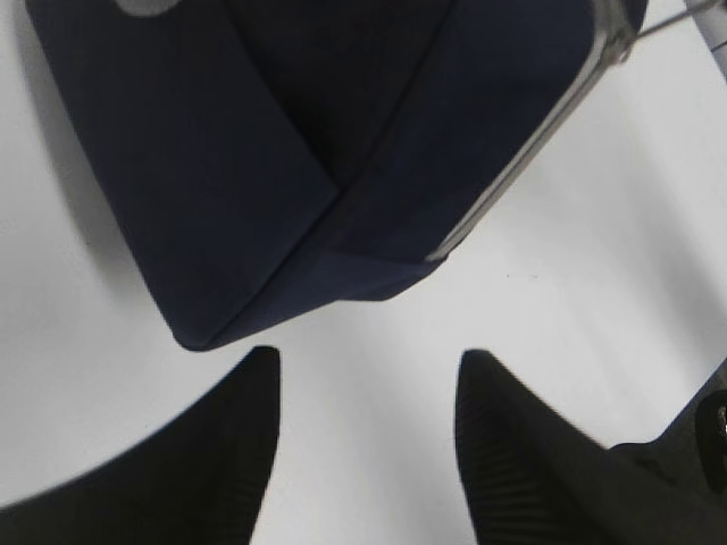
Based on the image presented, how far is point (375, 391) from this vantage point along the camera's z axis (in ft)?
1.161

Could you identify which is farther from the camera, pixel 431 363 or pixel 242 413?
pixel 431 363

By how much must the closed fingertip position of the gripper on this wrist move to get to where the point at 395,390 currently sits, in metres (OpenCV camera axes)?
(0.019, 0.056, 0.240)

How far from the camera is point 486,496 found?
98 millimetres

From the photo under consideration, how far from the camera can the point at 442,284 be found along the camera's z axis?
39.9cm

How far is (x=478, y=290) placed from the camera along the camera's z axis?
0.412 m

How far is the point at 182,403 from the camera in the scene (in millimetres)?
302

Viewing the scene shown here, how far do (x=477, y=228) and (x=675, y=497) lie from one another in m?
0.366

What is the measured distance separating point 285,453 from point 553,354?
0.221 m

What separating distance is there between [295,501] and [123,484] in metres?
0.272

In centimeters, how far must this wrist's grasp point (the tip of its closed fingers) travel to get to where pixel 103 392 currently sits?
21.8

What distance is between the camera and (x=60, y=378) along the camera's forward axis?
0.281 meters

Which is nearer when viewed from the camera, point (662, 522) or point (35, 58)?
point (662, 522)

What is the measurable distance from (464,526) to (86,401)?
0.237 meters

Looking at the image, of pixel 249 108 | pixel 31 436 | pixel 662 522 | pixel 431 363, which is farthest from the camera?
pixel 431 363

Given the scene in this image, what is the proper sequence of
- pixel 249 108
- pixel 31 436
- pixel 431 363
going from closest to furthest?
pixel 249 108 → pixel 31 436 → pixel 431 363

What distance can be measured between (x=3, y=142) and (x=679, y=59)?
65.0 cm

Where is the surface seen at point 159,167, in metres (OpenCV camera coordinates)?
(-0.081, -0.034, 0.222)

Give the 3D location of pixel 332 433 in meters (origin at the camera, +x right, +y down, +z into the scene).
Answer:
(-0.019, 0.107, 0.334)

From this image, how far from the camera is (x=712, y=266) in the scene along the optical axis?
549mm

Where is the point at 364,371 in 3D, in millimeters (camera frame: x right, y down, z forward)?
(0, 75, 354)

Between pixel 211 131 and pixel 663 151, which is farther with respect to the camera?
pixel 663 151

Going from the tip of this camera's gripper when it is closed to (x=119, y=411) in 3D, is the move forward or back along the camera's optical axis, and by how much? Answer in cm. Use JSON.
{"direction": "forward", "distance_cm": 16.8}

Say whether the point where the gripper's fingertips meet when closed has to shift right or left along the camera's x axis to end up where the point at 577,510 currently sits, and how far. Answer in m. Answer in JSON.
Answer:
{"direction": "right", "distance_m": 0.022}

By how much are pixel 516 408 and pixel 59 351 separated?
263mm

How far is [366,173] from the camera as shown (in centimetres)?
17.2

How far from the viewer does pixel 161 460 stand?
0.073 metres
